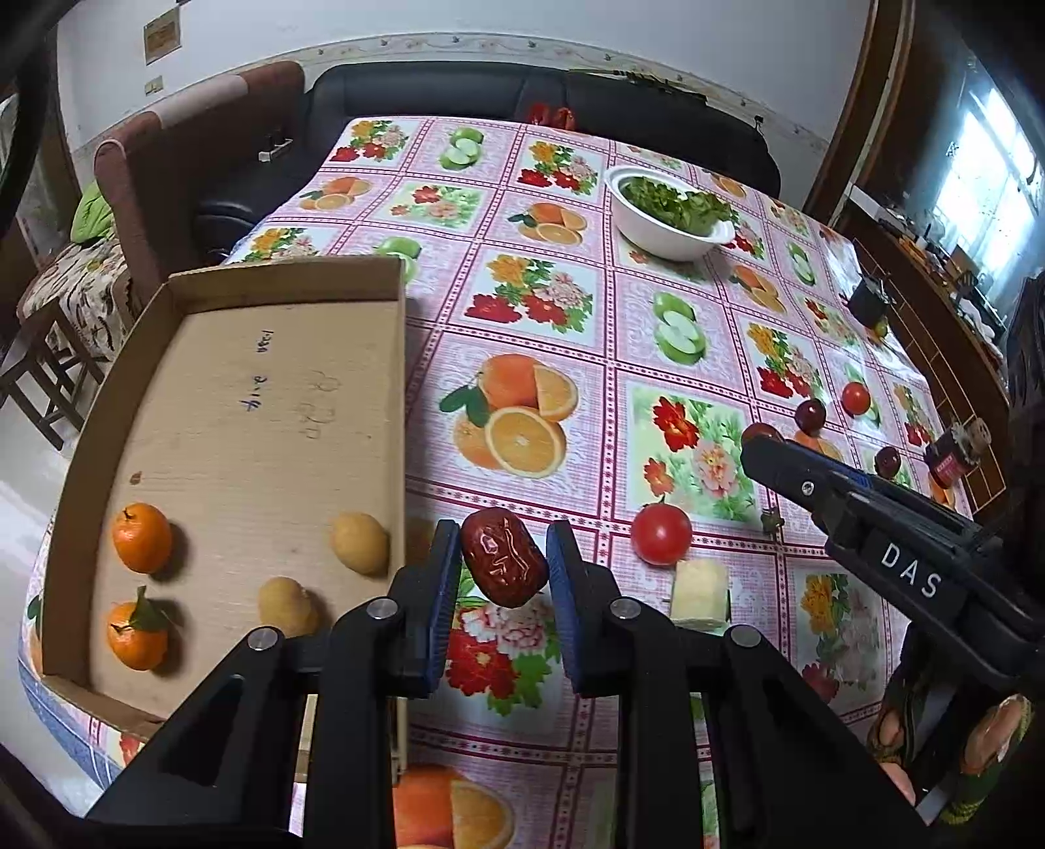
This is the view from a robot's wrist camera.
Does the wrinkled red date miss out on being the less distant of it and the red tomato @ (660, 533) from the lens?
no

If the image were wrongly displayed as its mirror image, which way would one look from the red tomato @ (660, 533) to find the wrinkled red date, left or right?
right

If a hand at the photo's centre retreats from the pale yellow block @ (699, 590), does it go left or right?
left

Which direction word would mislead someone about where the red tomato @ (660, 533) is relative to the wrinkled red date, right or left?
left

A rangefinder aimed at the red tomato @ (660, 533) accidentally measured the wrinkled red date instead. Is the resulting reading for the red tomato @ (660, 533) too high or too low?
too low

